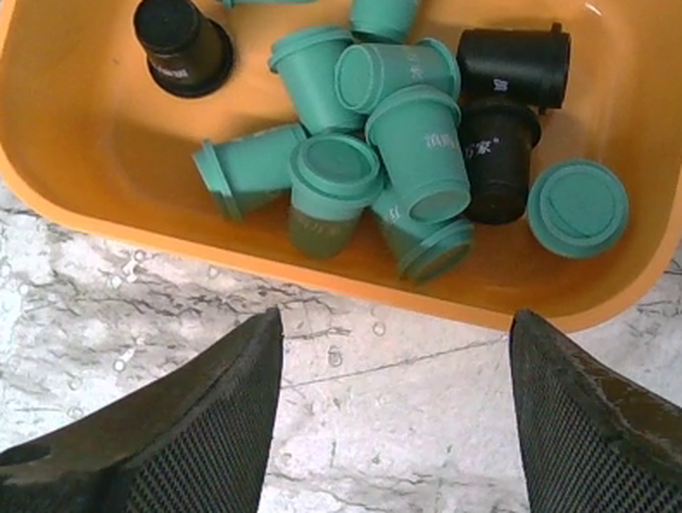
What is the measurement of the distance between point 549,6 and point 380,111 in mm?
103

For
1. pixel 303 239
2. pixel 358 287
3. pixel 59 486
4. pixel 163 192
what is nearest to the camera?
pixel 59 486

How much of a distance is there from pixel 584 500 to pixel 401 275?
0.588ft

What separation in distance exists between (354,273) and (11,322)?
0.159m

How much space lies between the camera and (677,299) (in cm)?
27.3

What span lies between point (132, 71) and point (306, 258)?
0.379ft

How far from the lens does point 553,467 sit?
104 millimetres

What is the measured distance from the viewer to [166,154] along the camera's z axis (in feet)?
0.980

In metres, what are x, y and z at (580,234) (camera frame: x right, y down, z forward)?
(0.086, -0.008, 0.235)

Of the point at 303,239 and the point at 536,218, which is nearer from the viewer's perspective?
the point at 536,218

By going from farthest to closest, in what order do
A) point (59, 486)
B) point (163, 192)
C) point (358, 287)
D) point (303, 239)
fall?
point (163, 192)
point (303, 239)
point (358, 287)
point (59, 486)

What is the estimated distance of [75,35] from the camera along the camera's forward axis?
0.914ft

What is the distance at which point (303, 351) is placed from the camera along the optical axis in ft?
0.949

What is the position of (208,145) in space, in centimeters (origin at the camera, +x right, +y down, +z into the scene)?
(-5.1, -4.3, 26.7)

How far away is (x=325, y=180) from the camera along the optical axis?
24.4 centimetres

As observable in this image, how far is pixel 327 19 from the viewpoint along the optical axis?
0.296 metres

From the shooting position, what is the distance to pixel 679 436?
0.255ft

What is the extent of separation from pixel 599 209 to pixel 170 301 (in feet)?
0.591

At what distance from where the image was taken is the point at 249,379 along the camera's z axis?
0.406ft

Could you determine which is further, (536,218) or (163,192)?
(163,192)

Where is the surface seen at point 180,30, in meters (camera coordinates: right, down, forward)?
(-0.060, -0.086, 0.262)

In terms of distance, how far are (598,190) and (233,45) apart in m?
0.168

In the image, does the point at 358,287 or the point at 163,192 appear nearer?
the point at 358,287
